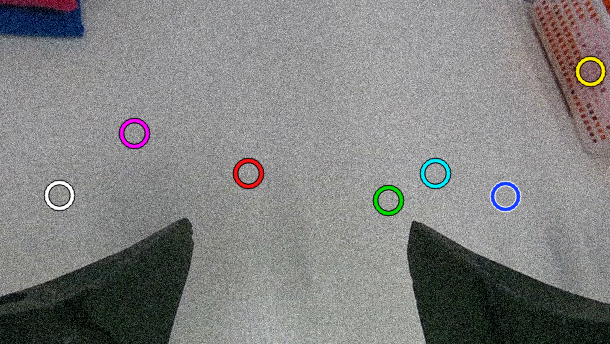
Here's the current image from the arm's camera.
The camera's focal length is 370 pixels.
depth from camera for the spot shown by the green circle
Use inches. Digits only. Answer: 14.9
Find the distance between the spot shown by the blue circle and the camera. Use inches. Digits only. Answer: 18.2
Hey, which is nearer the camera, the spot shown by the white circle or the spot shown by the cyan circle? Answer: spot shown by the white circle
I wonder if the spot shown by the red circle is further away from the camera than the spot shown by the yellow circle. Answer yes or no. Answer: No.
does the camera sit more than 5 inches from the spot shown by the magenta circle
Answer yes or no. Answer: Yes.
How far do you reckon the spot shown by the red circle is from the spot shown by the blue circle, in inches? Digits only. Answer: 13.0
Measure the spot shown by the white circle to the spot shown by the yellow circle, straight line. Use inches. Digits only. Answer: 27.1
